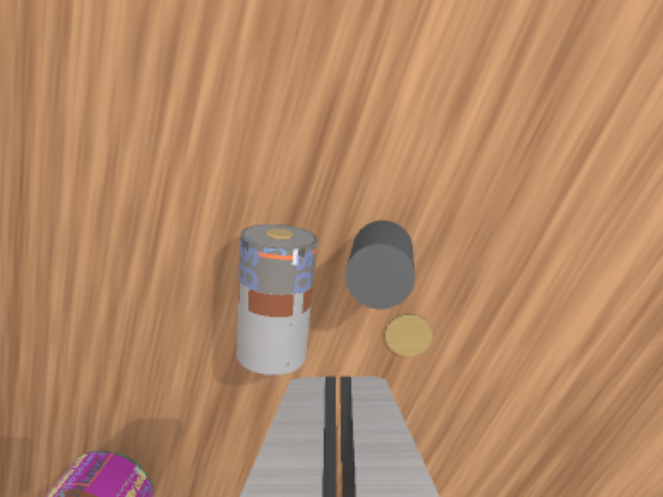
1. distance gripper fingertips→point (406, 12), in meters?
My estimate: 0.148 m.
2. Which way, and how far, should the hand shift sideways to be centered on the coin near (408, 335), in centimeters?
Estimate: 3.5 cm right.
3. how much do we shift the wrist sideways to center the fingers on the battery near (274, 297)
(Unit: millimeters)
Maybe 26 mm left.
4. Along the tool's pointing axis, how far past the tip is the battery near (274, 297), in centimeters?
8.4 cm in the pointing direction.
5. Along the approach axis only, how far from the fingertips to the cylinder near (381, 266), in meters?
Something like 0.080 m.
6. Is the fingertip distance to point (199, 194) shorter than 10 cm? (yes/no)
no
